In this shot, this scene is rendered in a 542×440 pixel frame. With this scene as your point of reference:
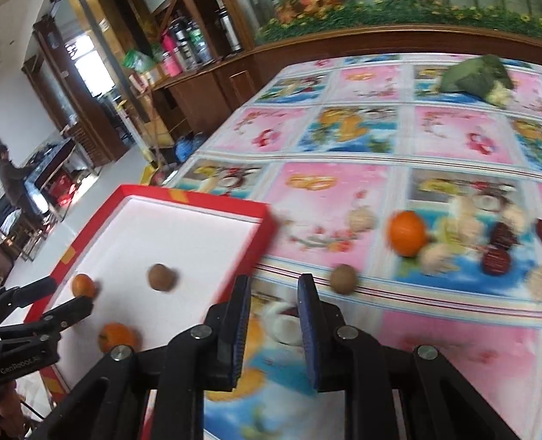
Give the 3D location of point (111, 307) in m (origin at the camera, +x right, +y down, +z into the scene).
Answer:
(-0.166, 0.092, 0.228)

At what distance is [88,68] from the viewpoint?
265.1 cm

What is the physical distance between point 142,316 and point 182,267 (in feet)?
0.20

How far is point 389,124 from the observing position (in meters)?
0.30

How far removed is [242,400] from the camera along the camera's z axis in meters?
0.15

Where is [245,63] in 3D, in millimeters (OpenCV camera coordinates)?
(-142, -870, 1289)

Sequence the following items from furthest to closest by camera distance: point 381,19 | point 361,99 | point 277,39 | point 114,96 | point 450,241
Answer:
point 114,96 > point 277,39 > point 381,19 > point 361,99 > point 450,241

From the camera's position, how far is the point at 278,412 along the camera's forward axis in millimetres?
135

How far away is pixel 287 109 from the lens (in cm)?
42.2

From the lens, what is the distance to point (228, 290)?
18.3cm

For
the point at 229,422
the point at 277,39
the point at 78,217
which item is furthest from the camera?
the point at 78,217

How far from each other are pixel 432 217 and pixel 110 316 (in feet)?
1.04

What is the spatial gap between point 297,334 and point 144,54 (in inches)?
81.30

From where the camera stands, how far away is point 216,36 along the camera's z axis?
4.199 ft

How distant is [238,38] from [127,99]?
118.5 centimetres

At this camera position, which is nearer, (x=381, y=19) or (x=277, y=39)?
(x=381, y=19)

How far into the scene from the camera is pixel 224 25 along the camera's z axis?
1.25 m

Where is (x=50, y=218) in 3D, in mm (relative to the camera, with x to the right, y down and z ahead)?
(-3027, -8, 2691)

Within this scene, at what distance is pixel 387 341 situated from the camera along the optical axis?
0.14 meters

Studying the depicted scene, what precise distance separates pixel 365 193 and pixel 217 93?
140.7cm

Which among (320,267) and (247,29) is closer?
(320,267)

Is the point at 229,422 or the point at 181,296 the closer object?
the point at 229,422

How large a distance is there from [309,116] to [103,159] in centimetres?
391.1
